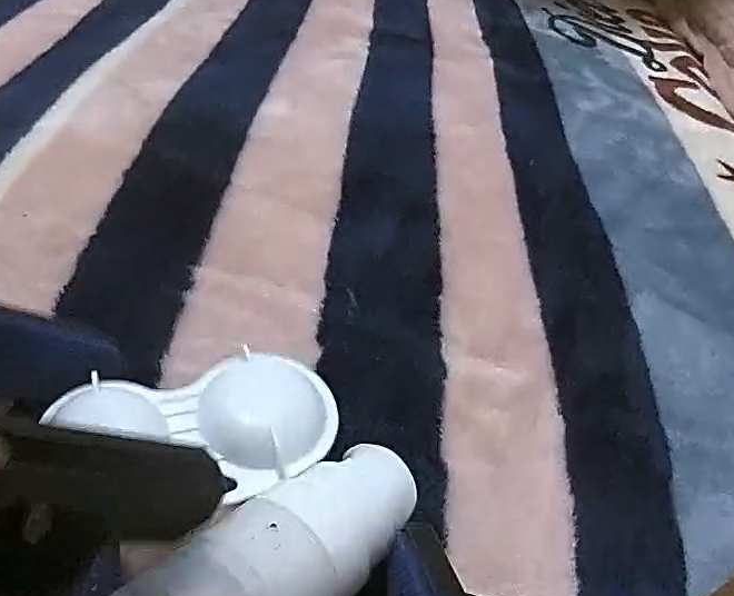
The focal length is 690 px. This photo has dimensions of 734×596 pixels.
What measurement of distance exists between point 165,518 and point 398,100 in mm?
214

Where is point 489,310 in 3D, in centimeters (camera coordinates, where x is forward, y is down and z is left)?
(18.7, 0.3, -3.4)

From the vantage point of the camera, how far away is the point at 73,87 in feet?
0.78

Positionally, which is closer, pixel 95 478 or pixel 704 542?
pixel 95 478

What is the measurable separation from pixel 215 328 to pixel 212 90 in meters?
0.13

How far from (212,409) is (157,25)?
0.770ft

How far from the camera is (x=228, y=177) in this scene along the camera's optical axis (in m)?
0.21

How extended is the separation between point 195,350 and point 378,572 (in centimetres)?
6.6

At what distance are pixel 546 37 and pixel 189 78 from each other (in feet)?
0.77

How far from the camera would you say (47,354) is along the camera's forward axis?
0.13 meters

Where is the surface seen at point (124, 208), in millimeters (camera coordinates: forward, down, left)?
(186, -26, 68)

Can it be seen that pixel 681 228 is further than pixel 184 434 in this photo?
Yes

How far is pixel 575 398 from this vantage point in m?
0.17

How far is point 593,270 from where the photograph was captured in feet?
0.70

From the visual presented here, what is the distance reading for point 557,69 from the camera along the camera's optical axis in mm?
347

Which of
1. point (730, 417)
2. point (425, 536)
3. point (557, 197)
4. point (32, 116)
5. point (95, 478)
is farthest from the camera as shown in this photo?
point (557, 197)

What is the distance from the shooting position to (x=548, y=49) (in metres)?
0.37

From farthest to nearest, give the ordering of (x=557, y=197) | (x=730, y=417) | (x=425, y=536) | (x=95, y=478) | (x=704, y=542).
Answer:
1. (x=557, y=197)
2. (x=730, y=417)
3. (x=704, y=542)
4. (x=425, y=536)
5. (x=95, y=478)

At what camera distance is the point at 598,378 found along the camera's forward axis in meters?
0.18

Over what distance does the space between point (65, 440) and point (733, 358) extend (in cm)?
19.3

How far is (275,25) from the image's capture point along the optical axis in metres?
0.32

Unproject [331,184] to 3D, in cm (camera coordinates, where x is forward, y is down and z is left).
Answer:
(21.6, -3.6, 1.1)

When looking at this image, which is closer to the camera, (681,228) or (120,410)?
(120,410)
